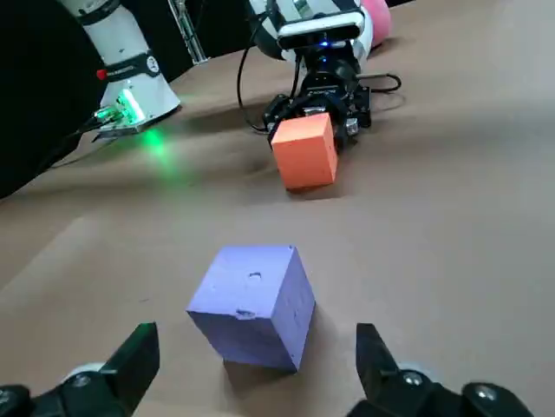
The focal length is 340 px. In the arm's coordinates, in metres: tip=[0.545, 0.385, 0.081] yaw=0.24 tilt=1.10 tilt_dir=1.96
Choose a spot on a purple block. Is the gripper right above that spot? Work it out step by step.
Purple block: pixel (251, 306)
Spot straight below the gripper: (303, 408)
Offset right in the picture ~ -0.014 m
Offset up in the picture ~ 0.033 m
Picture right, in the arm's axes = (cos(yaw), sin(yaw)) = (cos(0.24), sin(0.24)) = (0.971, 0.238)
Picture up, in the arm's axes = (-sin(yaw), cos(yaw)) = (-0.238, 0.971)
Move = offset right * picture right + offset up * picture up = -0.014 * (0.971, 0.238) + 0.033 * (-0.238, 0.971) = (-0.021, 0.029) m
Target = tip + move = (0.545, 0.385) + (-0.021, 0.029) = (0.524, 0.414) m
Distance to move = sqrt((-0.021)**2 + 0.029**2) = 0.036 m
Lined up (within 0.02 m)? 0.036 >= 0.02, so no
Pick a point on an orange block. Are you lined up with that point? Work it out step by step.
Orange block: pixel (303, 147)
Spot straight below the gripper: (303, 408)
Offset right in the picture ~ 0.028 m
Offset up in the picture ~ 0.242 m
Picture right, in the arm's axes = (cos(yaw), sin(yaw)) = (cos(0.24), sin(0.24)) = (0.971, 0.238)
Picture up, in the arm's axes = (-sin(yaw), cos(yaw)) = (-0.238, 0.971)
Move = offset right * picture right + offset up * picture up = 0.028 * (0.971, 0.238) + 0.242 * (-0.238, 0.971) = (-0.030, 0.242) m
Target = tip + move = (0.545, 0.385) + (-0.030, 0.242) = (0.515, 0.627) m
Distance to move = sqrt((-0.030)**2 + 0.242**2) = 0.244 m
Lined up (within 0.02 m)? 0.244 >= 0.02, so no
